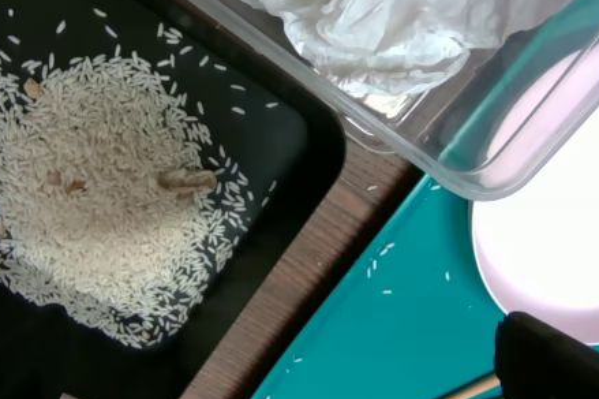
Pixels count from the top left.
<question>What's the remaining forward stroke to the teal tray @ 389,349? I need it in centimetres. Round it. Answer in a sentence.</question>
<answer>The forward offset of the teal tray @ 389,349 from the gripper's fingertips along the tool axis is 13 cm.</answer>
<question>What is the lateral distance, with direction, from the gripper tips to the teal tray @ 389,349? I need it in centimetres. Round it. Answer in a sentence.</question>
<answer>Centering the tool tip on the teal tray @ 389,349 calls for a sideways translation of 7 cm to the right.</answer>
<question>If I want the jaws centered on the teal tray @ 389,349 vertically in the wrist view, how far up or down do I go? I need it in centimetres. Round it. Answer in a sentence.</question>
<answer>The up/down move of the end effector in its own frame that lines it up with the teal tray @ 389,349 is 15 cm down.</answer>
